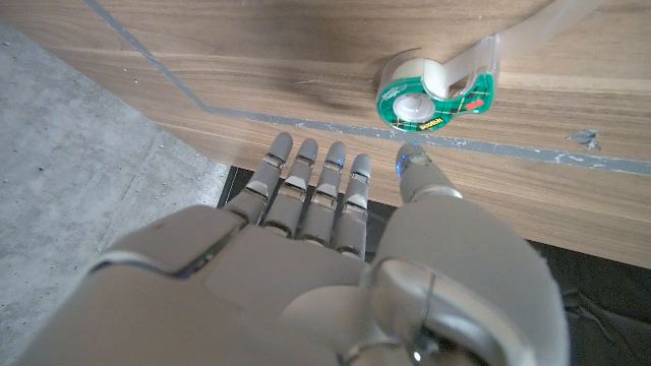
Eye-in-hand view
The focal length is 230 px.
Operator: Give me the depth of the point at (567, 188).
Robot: It's roughly 23 cm from the lens.
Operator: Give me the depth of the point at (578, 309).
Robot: That's 38 cm.
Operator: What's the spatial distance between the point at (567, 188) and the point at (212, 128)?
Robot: About 49 cm, straight-line.
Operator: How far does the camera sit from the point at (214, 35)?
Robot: Roughly 19 cm.
